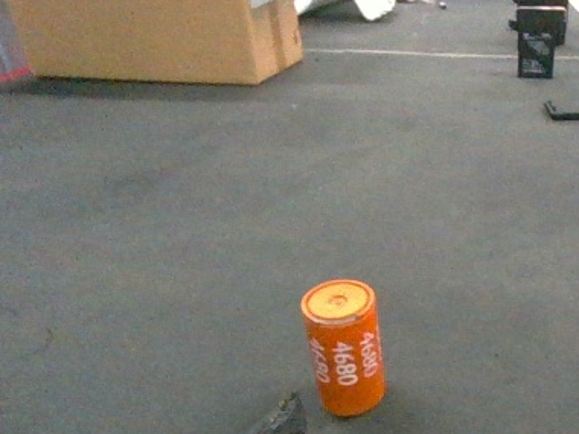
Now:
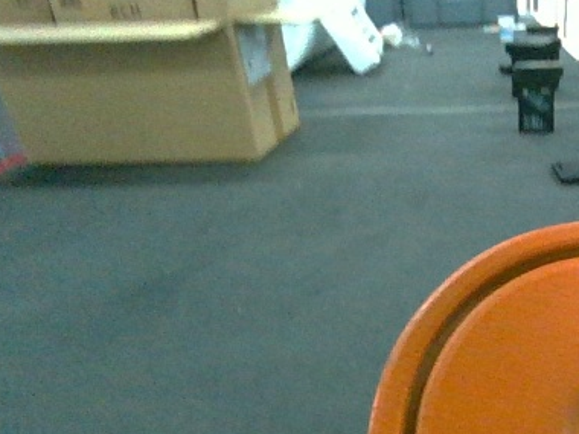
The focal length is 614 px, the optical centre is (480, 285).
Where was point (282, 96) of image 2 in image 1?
[286, 25]
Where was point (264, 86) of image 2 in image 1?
[267, 11]
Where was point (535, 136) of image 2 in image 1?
[533, 80]
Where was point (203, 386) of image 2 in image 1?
[173, 255]
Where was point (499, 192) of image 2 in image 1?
[489, 122]
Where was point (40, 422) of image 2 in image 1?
[14, 274]
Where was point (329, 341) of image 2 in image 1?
[301, 228]
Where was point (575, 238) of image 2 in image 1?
moved
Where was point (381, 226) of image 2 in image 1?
[368, 142]
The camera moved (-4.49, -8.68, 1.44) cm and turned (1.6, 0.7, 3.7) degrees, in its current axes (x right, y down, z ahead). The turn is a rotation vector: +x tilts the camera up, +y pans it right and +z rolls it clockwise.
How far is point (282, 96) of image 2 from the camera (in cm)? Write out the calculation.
Same point in image 1: (286, 25)
Lens distortion: small
Corrected for the turn = (286, 25) rotated by (-1.6, -0.7, -3.7) degrees = (264, 57)
Shift in y = 57 − 96 = -39 px
Pixels from centre = 57 − 285 = -228 px
Depth = (focal length × move down − pixels from centre × move ahead) ÷ shift = (614 × (-8.68) − (-228) × 1.44) ÷ (-39) = (-5329.52 − (-328.32)) ÷ (-39) = -5001.2 ÷ (-39) = 128.2 cm
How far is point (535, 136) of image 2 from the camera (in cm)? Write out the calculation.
Same point in image 1: (533, 80)
Lens distortion: small
Corrected for the turn = (533, 80) rotated by (-1.6, -0.7, -3.7) degrees = (512, 96)
Shift in y = 96 − 136 = -40 px
Pixels from centre = 96 − 285 = -189 px
Depth = (focal length × move down − pixels from centre × move ahead) ÷ shift = (614 × (-8.68) − (-189) × 1.44) ÷ (-40) = (-5329.52 − (-272.16)) ÷ (-40) = -5057.36 ÷ (-40) = 126.4 cm
